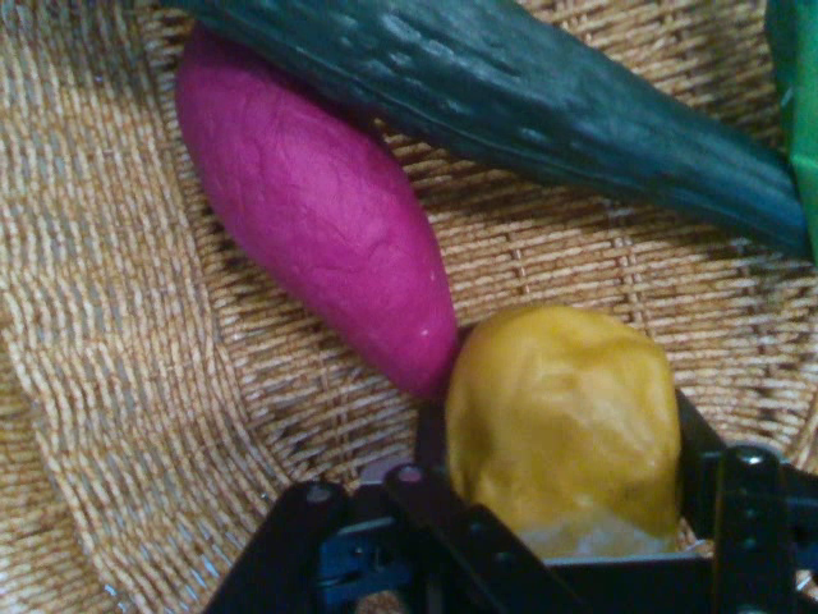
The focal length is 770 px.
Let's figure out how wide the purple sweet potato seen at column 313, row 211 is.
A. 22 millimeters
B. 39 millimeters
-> B. 39 millimeters
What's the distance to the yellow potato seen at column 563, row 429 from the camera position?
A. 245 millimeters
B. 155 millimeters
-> B. 155 millimeters
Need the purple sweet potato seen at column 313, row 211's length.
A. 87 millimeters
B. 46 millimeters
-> A. 87 millimeters
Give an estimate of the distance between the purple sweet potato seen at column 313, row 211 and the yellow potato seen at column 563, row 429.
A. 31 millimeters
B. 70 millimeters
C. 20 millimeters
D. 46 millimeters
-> B. 70 millimeters
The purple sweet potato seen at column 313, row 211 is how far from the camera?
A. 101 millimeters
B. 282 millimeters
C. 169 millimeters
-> C. 169 millimeters
